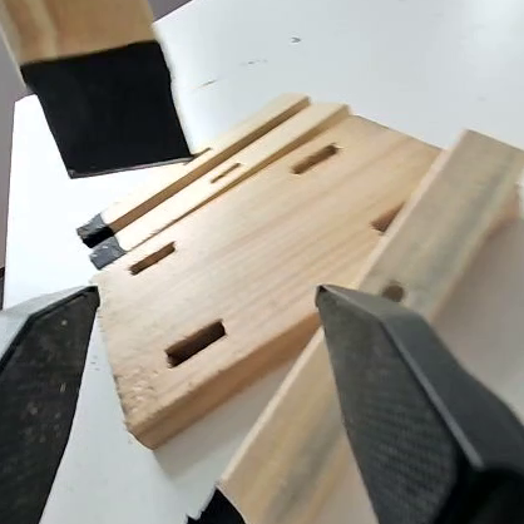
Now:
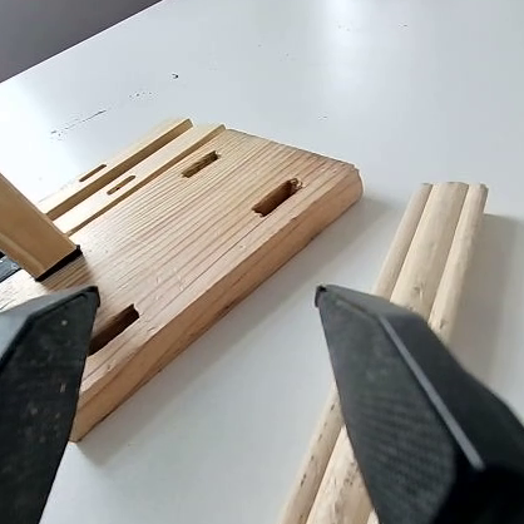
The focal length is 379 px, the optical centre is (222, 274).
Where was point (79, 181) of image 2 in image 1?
[184, 164]
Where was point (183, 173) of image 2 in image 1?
[293, 168]
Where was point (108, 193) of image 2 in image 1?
[211, 183]
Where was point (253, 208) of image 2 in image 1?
[372, 223]
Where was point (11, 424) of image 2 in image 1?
on the gripper
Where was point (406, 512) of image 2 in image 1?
on the gripper
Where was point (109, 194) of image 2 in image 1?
[211, 184]
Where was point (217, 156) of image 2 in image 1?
[336, 150]
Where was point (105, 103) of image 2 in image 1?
[217, 70]
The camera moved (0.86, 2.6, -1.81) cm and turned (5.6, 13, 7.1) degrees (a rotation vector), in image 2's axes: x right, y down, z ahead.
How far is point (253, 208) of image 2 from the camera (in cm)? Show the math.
Same point in image 1: (372, 223)
Lens distortion: small
Without the rotation = (372, 223) rotated by (-5.6, -13, -7.1) degrees = (274, 250)
Shift in y = 250 - 208 = 42 px
Pixels from centre = 250 - 274 = -24 px
Depth = (focal length * move down - pixels from centre * move ahead) / shift = (379 * 2.6 - (-24) * (-1.81)) / 42 = (985.4 - 43.44) / 42 = 941.96 / 42 = 22.4 cm
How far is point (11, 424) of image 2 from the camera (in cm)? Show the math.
Same point in image 1: it moves with the camera, so can't triangulate
Depth: about 6.3 cm
